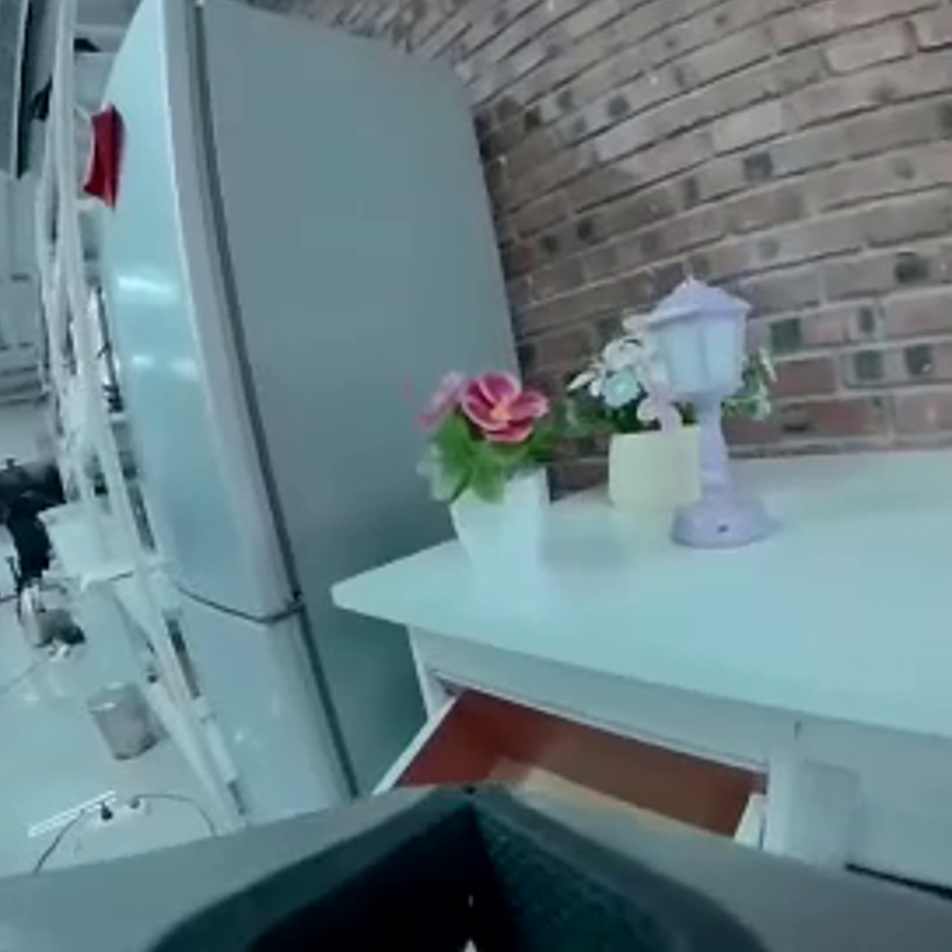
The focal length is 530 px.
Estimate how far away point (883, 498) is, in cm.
39.1
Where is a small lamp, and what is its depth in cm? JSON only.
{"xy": [698, 334], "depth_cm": 33.1}
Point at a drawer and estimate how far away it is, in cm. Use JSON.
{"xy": [481, 736], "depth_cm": 48.6}
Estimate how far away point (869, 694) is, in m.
0.16
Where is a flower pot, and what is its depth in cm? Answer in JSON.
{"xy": [505, 530], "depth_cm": 37.9}
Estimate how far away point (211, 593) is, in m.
0.72
